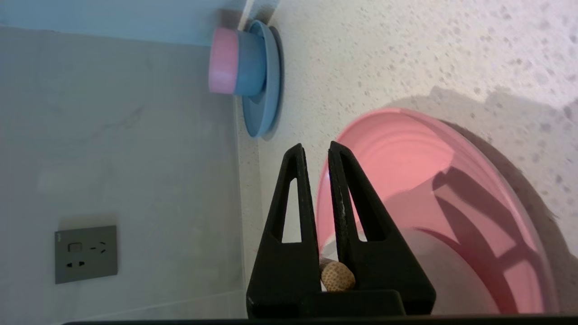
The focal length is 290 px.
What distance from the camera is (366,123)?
0.705 ft

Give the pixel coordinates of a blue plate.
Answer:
(266, 104)

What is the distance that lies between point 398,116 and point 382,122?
0.61 inches

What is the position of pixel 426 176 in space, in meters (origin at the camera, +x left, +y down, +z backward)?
(-0.085, 0.006, -0.183)

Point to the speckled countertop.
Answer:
(407, 54)

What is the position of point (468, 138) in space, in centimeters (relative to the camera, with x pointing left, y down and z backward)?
(-9.5, -1.5, -15.6)

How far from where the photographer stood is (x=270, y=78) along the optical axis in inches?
16.65

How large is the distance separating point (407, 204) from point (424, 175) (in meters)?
0.027

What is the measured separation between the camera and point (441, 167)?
6.73 inches

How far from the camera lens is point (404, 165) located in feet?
0.651

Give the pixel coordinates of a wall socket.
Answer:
[86, 253]

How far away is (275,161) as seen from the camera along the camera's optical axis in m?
0.484

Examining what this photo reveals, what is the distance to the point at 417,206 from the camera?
0.193 meters

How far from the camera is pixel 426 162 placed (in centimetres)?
18.1

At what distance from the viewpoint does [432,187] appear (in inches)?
7.02

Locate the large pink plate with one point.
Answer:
(407, 154)
